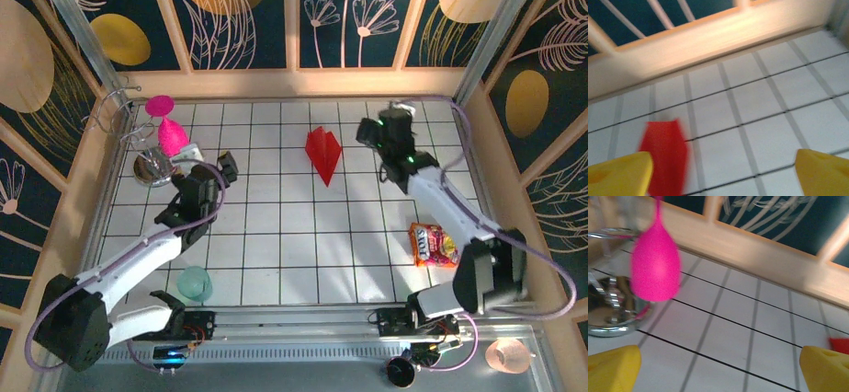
Q1. The red paper at pixel (840, 344) right of the gripper? Reply YES or NO.
A1. YES

Q2. How far past the fingertips, in the pointing direction, is the red paper at pixel (840, 344)?
A2. About 21.7 cm.

